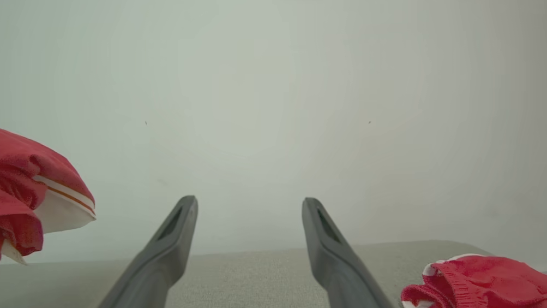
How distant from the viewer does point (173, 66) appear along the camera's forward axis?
26.63 inches

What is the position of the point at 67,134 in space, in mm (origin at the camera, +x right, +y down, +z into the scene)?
(-550, -54, 684)

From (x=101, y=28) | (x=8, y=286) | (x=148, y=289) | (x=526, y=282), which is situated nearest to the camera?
(x=148, y=289)

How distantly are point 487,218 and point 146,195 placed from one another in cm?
93.9

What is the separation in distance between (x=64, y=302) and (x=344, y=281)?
1.468ft

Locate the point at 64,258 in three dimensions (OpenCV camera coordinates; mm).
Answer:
(-629, 308, 724)

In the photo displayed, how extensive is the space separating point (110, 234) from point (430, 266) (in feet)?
2.55

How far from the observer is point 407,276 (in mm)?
366

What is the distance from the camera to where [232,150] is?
2.300 ft

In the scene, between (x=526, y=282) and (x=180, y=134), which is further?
(x=180, y=134)

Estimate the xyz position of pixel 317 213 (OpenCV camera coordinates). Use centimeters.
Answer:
(1.7, 2.3, 10.1)

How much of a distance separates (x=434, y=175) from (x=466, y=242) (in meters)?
0.23

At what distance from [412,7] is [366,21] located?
110 millimetres

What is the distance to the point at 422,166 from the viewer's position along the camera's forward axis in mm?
721

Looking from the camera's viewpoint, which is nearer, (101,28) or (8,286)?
(8,286)

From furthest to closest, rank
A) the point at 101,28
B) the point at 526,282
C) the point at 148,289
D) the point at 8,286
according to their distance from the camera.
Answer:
1. the point at 101,28
2. the point at 8,286
3. the point at 526,282
4. the point at 148,289

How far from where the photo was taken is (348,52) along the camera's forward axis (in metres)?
0.69

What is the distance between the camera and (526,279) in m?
0.28

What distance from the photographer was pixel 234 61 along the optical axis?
2.230 feet

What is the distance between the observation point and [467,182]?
73.1cm

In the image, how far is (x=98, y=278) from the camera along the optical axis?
39.9 centimetres

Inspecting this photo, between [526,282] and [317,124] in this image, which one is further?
[317,124]

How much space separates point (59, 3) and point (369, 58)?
76.9 cm
